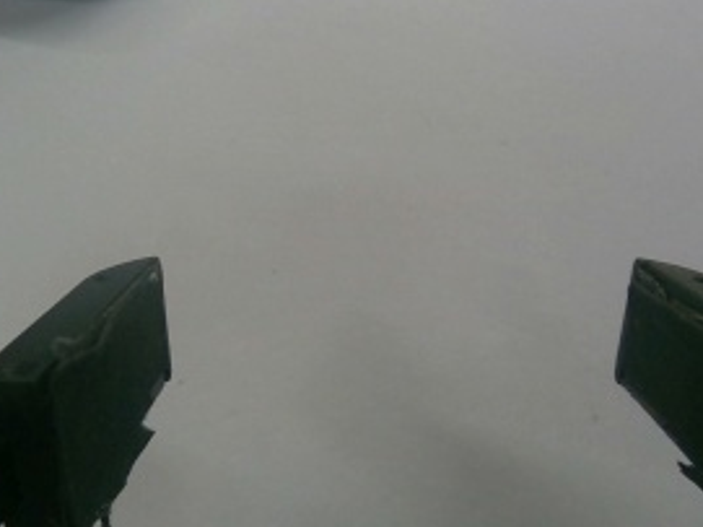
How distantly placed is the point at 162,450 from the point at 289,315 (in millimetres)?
46

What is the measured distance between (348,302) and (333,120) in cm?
7.6

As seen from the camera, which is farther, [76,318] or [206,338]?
[206,338]

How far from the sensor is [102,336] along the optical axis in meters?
0.074

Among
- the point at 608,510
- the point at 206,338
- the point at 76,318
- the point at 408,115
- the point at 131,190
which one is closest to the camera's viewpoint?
the point at 76,318

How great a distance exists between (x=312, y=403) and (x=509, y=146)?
11.2 centimetres

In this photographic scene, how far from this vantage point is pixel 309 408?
14.0cm

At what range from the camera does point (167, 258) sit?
0.166 meters

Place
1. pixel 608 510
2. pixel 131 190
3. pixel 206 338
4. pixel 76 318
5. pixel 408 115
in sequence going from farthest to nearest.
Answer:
pixel 408 115, pixel 131 190, pixel 206 338, pixel 608 510, pixel 76 318

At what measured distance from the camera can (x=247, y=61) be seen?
22.1cm

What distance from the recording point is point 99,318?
0.247 feet

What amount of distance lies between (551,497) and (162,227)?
129 millimetres

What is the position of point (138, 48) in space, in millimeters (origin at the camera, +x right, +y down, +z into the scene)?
(-86, -87, 226)

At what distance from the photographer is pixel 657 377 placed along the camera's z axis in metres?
0.084

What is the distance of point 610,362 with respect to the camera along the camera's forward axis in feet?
0.485

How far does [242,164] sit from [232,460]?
3.82 inches

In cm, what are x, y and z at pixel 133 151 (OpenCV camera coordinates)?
(-7.5, -3.8, 19.1)

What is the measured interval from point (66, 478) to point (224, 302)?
0.301ft

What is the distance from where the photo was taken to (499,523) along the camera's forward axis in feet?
0.412

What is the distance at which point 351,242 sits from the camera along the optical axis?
0.555 feet

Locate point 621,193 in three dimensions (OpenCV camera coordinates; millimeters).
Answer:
(87, -23, 182)

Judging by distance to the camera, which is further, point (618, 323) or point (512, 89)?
point (512, 89)

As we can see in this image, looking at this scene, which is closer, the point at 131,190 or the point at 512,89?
the point at 131,190
